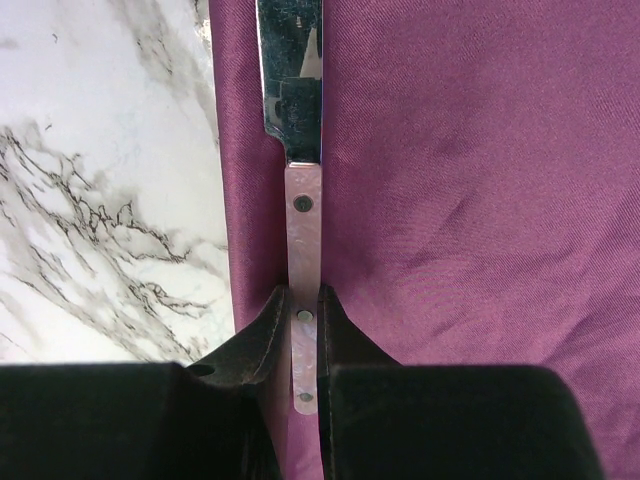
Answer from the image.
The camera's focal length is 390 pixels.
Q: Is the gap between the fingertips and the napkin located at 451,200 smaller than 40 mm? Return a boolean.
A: False
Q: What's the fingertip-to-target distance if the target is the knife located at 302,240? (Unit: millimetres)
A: 25 mm
